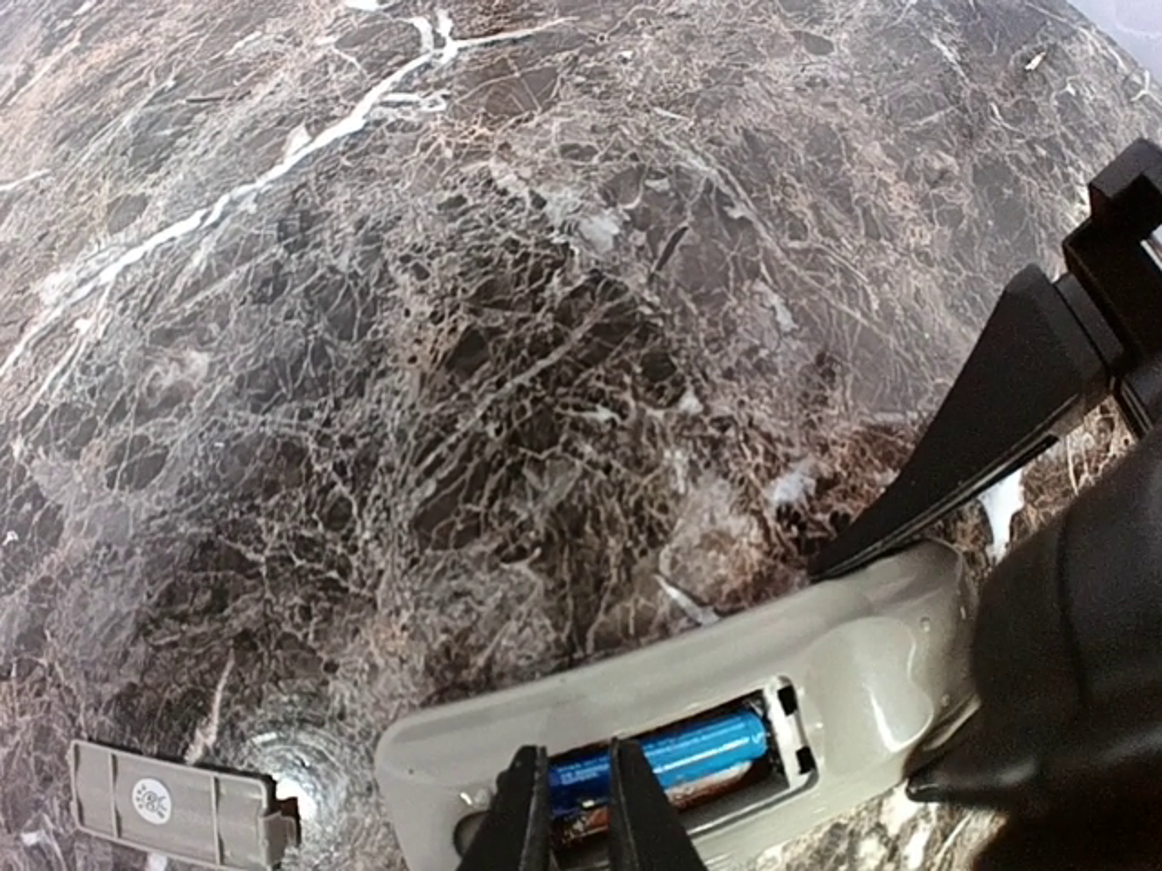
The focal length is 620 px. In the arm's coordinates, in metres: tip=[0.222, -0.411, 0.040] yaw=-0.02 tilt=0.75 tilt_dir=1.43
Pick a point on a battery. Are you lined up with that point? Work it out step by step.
Battery: at (687, 753)
Going straight down, the gripper lands at: (579, 765)
Gap right in the picture ≈ 0.019 m
Gap up in the picture ≈ 0.000 m
Picture right, in the arm's axes = (cos(yaw), sin(yaw)) = (cos(-0.02), sin(-0.02)) = (1.000, -0.020)
Picture up, in the arm's axes = (-sin(yaw), cos(yaw)) = (0.020, 1.000)
Move = gap right × picture right + gap up × picture up = 0.019 × (1.000, -0.020) + 0.000 × (0.020, 1.000) = (0.019, 0.000) m
New position = tip + move = (0.222, -0.411) + (0.019, 0.000) = (0.241, -0.411) m
Distance to move = √(0.019² + 0.000²) = 0.019 m
Lined up (within 0.02 m)? 0.019 < 0.02, so yes
